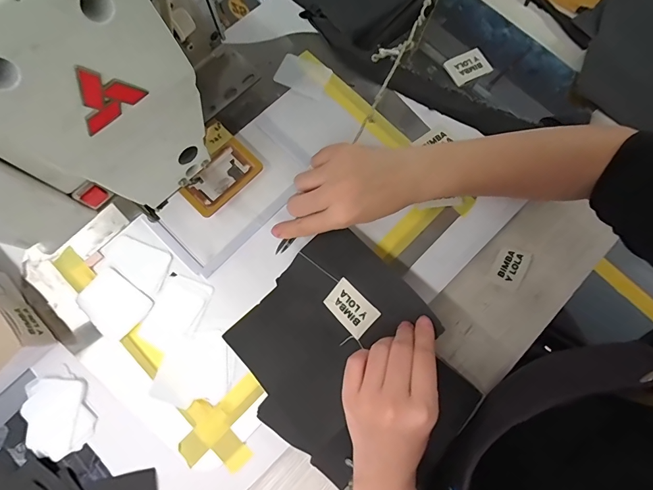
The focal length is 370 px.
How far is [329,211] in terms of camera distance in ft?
1.02

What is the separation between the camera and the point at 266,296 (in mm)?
374

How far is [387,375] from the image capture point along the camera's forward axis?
26.9 cm

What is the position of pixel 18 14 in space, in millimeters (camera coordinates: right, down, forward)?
(-122, -91, 149)

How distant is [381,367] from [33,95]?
258 millimetres

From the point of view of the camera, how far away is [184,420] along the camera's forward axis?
1.134 feet

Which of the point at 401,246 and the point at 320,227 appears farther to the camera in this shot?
the point at 401,246

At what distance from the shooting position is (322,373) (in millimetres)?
347

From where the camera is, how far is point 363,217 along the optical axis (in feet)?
1.02

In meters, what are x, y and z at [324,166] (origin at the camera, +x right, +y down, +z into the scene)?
(-0.001, -0.066, 0.310)

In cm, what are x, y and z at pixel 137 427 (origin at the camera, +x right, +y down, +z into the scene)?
(-17.5, 16.9, 34.7)

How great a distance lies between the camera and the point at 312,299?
360 mm

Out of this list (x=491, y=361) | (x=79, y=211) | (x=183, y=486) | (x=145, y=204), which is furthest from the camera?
(x=491, y=361)

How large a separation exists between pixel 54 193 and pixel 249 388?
226 millimetres

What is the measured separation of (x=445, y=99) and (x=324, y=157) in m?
0.19

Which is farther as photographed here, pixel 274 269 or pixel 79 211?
pixel 274 269

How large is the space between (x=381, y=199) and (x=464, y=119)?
185 mm

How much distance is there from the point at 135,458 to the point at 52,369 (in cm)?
11.8

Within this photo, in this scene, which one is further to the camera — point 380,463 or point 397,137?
point 397,137

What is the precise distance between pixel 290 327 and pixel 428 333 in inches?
5.37

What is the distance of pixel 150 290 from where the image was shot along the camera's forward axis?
376 mm

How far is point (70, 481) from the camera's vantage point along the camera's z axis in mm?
338

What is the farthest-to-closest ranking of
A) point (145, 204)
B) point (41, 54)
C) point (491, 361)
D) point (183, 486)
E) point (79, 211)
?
point (491, 361) → point (183, 486) → point (145, 204) → point (79, 211) → point (41, 54)
